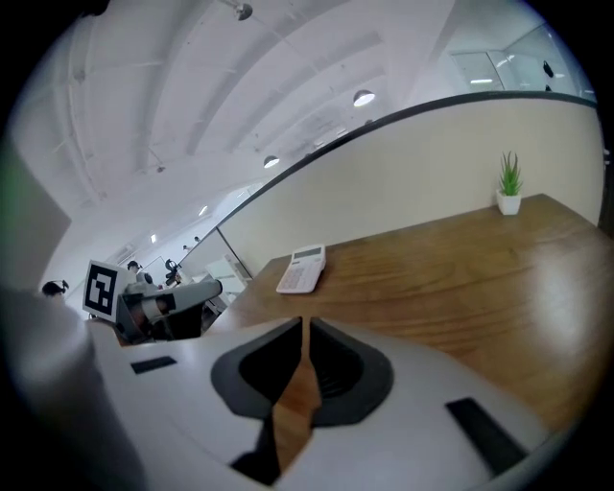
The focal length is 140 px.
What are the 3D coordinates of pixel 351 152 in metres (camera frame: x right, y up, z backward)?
(0.105, 0.222, -0.308)

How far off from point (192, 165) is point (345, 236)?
4.813 m

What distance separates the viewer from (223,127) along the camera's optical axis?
2.729 m

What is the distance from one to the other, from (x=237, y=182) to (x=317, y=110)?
339.5 centimetres

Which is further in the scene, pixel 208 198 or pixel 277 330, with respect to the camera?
pixel 208 198

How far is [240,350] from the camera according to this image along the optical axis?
0.056 m

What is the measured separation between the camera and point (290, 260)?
531 millimetres

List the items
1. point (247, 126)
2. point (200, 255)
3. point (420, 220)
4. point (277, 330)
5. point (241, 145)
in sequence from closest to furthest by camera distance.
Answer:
point (277, 330)
point (420, 220)
point (200, 255)
point (247, 126)
point (241, 145)

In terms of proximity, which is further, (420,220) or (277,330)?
(420,220)

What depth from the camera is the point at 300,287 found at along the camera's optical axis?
33.4cm

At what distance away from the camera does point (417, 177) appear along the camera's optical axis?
10.64 inches

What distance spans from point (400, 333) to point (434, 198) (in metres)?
0.313

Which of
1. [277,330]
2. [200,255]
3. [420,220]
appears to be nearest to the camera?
[277,330]

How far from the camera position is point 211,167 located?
11.612ft

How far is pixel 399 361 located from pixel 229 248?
877mm

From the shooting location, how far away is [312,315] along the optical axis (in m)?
0.256

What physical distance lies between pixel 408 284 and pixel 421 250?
92 mm

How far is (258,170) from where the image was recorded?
471.7 centimetres

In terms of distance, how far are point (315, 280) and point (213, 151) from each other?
493.1 cm

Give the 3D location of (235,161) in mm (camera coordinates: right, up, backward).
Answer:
(-2330, 2680, -4010)

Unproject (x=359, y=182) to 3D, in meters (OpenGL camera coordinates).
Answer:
(0.129, 0.157, -0.338)

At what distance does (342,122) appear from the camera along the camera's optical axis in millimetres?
3982

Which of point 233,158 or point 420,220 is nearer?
point 420,220
